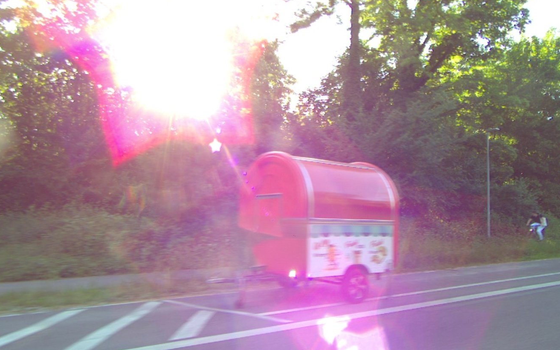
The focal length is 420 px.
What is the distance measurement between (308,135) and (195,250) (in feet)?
26.3

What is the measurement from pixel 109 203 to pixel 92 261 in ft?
44.3

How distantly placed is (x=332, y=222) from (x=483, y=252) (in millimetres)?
8863

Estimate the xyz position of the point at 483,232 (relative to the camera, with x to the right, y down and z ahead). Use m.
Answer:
(10.07, 2.77, 21.21)

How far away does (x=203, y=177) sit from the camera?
1413 cm

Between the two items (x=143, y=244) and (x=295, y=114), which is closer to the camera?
(x=143, y=244)

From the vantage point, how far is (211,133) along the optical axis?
595 inches

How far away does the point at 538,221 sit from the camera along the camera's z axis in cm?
2037

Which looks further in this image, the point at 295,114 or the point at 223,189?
the point at 295,114

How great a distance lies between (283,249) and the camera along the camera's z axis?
21.7 feet

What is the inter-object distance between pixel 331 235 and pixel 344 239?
10.9 inches

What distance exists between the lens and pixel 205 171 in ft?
43.4

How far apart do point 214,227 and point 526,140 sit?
25357mm

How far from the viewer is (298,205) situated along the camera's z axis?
6404 millimetres

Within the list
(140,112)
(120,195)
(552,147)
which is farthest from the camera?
(552,147)

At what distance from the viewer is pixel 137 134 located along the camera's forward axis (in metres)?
26.7

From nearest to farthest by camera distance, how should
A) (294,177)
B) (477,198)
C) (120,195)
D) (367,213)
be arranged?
(294,177)
(367,213)
(120,195)
(477,198)

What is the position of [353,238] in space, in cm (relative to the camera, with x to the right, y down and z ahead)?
(122, 103, 701)

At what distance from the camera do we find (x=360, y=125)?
50.5 ft

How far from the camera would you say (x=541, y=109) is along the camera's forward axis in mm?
32876

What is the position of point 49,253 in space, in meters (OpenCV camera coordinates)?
(-5.81, 1.89, 10.20)

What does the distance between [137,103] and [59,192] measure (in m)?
9.69

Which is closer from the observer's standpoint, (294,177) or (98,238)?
(294,177)
